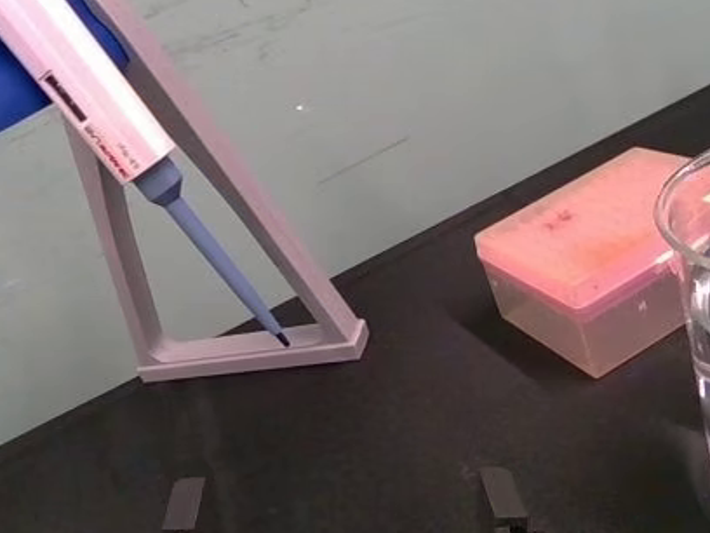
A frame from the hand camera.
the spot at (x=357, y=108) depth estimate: 72.4 cm
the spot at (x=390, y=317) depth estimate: 41.5 cm
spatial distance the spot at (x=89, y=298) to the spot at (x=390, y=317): 41.0 cm
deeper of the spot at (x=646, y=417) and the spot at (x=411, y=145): the spot at (x=411, y=145)
